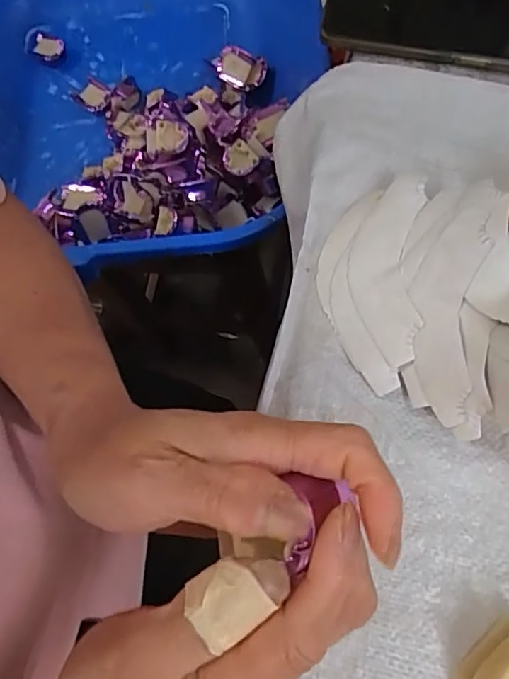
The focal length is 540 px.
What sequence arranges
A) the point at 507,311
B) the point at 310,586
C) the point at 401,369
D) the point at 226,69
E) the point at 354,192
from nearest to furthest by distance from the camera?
the point at 310,586 < the point at 507,311 < the point at 401,369 < the point at 354,192 < the point at 226,69

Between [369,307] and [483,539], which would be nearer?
[483,539]

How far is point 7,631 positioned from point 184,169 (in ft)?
1.193

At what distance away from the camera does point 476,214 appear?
0.931ft

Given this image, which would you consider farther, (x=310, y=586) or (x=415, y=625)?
(x=415, y=625)

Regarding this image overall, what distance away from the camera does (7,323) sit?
0.255 meters

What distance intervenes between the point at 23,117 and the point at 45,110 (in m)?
0.038

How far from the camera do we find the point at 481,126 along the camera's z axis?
354mm

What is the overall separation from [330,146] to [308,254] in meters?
0.081

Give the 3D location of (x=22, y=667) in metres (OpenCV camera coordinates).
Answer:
(-0.109, 0.155, 0.270)

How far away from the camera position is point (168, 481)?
174 mm

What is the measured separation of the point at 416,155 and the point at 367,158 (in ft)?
0.107

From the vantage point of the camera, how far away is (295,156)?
0.377 meters

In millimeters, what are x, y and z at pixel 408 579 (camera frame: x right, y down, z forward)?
(78, 120, 272)

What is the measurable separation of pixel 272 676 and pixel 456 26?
450 millimetres

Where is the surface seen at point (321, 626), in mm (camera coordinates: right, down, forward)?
(20, 84, 161)

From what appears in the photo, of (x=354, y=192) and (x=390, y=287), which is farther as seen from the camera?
(x=354, y=192)

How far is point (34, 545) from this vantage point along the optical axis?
274mm

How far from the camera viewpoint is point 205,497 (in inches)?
6.69

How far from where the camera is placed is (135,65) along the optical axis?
2.368 feet

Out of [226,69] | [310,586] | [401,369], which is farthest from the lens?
[226,69]

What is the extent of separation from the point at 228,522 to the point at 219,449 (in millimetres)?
24

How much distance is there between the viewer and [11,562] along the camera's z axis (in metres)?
0.266
